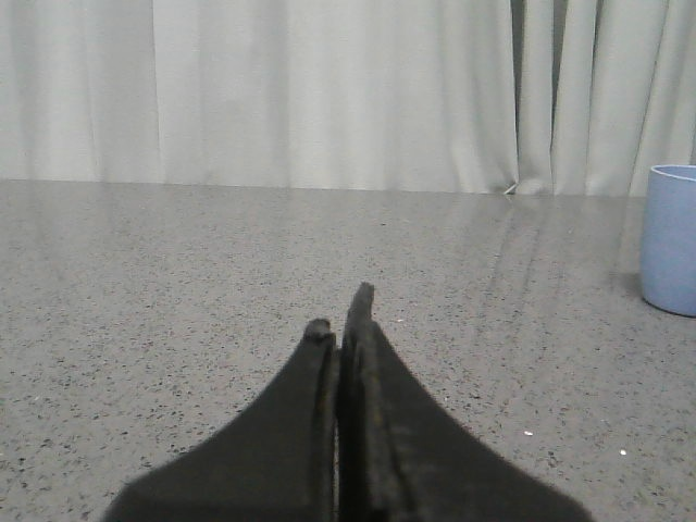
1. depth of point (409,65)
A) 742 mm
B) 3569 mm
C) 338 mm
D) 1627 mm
A) 742 mm
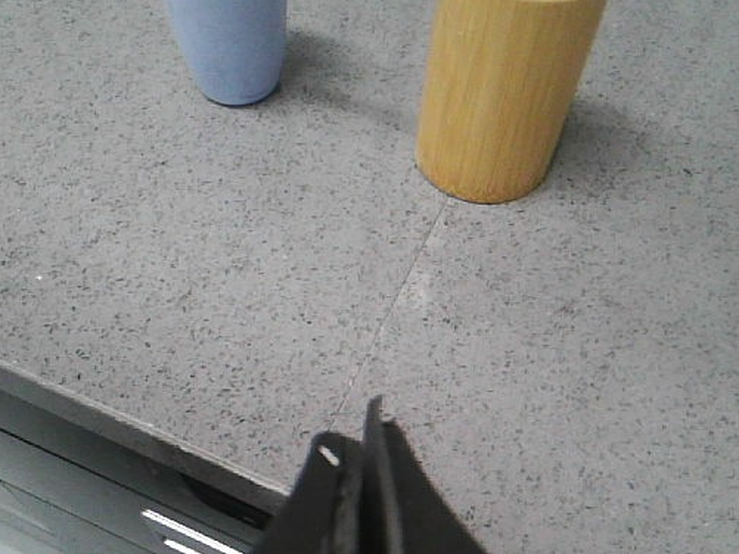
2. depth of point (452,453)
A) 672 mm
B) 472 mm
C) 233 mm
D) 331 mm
D) 331 mm
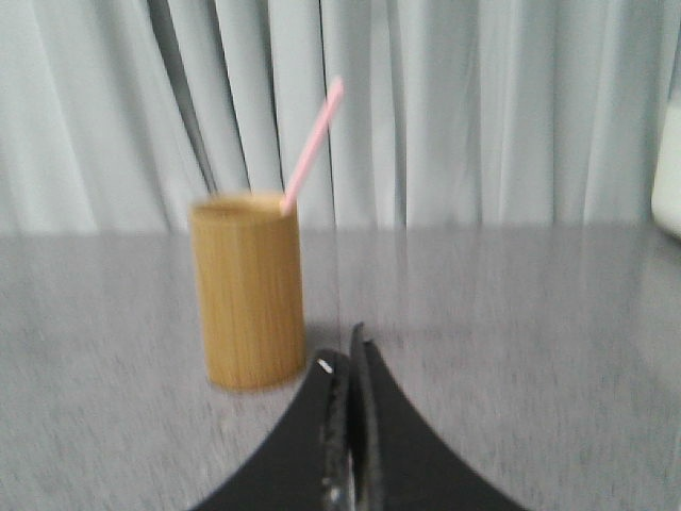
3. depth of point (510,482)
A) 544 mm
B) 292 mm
B) 292 mm
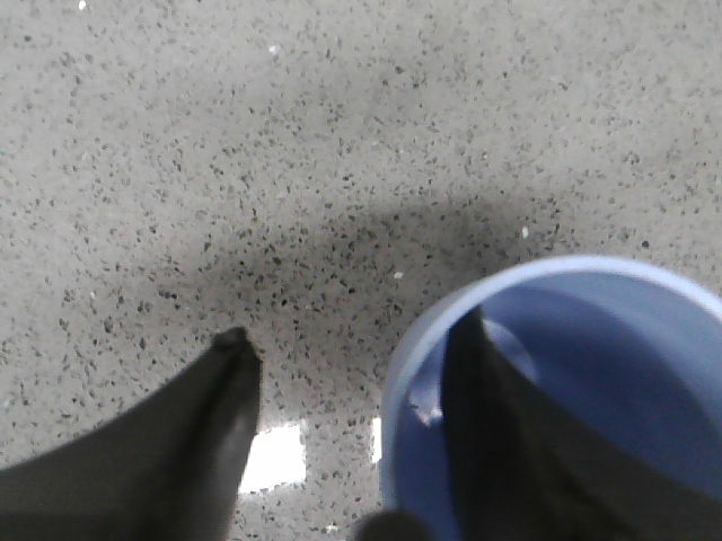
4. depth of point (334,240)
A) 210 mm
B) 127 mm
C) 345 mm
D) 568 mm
A) 210 mm
